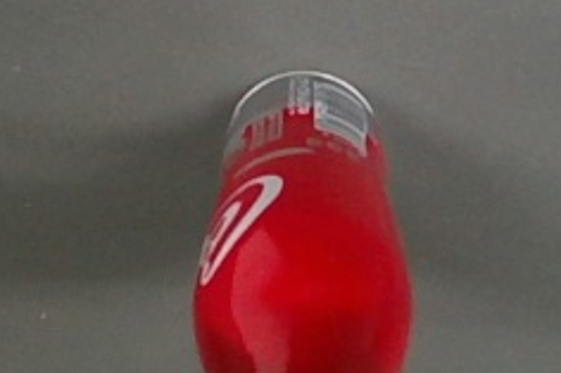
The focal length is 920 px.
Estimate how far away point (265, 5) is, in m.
0.299
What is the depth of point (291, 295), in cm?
19.0
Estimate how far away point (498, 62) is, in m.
0.308
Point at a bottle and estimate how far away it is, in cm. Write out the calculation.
Position in the image: (303, 288)
Edge pixels: (200, 355), (402, 355)
Size in pixels = 402 − 200 = 202 px
True size ≈ 4.3 cm
Depth = focal length × true size ÷ size in pixels = 920 × 4.3 ÷ 202 = 19.6 cm
